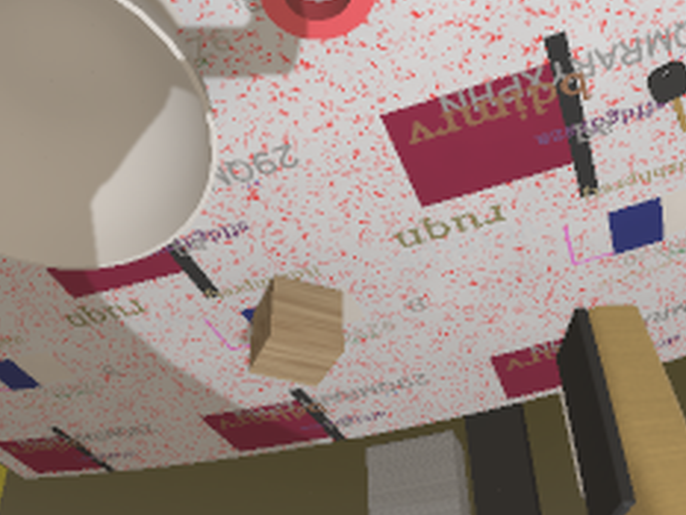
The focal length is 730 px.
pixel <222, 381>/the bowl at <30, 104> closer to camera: The bowl at <30, 104>
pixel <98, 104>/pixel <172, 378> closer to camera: Pixel <98, 104>
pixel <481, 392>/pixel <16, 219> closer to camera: Pixel <16, 219>
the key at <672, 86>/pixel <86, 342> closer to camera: The key at <672, 86>
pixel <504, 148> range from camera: 16.4 inches
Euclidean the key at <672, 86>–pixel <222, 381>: 16.4 inches
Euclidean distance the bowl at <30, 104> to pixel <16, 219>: 2.6 inches
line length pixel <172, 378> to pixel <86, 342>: 3.1 inches
